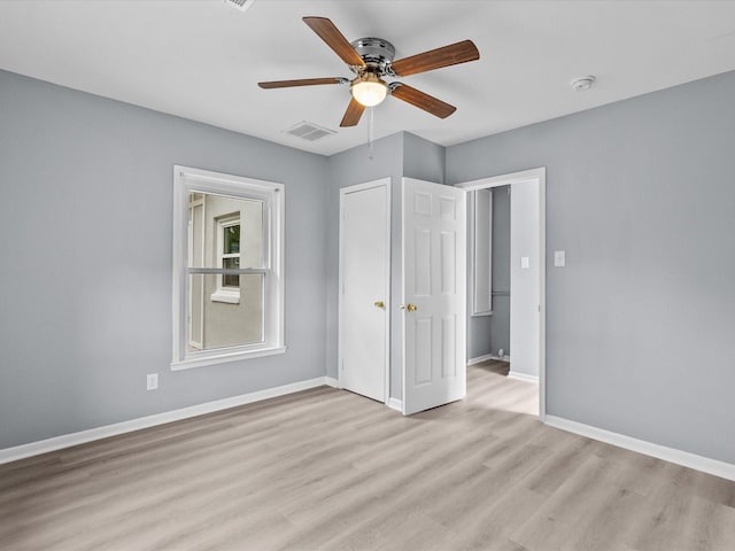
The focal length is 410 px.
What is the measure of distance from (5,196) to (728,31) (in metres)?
4.51

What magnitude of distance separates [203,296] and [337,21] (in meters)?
2.94

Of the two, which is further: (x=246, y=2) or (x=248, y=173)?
(x=248, y=173)

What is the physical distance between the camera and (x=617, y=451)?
297cm

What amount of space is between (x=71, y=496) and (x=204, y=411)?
4.50 feet

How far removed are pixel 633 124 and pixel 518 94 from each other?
894 mm

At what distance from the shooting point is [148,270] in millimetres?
3361

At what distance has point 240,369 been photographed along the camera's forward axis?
13.0 ft

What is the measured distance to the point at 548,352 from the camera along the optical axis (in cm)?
348

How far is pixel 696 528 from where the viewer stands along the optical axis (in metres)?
2.08

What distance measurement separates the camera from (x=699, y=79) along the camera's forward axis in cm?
276

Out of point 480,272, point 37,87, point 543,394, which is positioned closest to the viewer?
point 37,87

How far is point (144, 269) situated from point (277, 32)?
2.14 m

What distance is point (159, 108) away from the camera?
335 cm

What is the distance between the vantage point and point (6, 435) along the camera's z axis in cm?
272

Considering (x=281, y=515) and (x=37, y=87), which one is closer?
(x=281, y=515)

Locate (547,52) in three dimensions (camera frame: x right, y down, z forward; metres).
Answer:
(1.09, -1.36, 2.47)

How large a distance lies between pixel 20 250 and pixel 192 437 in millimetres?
1798

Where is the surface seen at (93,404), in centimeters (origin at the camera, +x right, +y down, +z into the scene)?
(-208, 98, 307)

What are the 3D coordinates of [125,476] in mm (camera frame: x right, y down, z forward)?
(-1524, 1270, 2555)

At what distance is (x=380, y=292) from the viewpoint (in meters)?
4.04

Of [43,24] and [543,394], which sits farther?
[543,394]

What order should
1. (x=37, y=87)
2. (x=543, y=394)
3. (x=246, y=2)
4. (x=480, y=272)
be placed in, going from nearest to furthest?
(x=246, y=2) → (x=37, y=87) → (x=543, y=394) → (x=480, y=272)
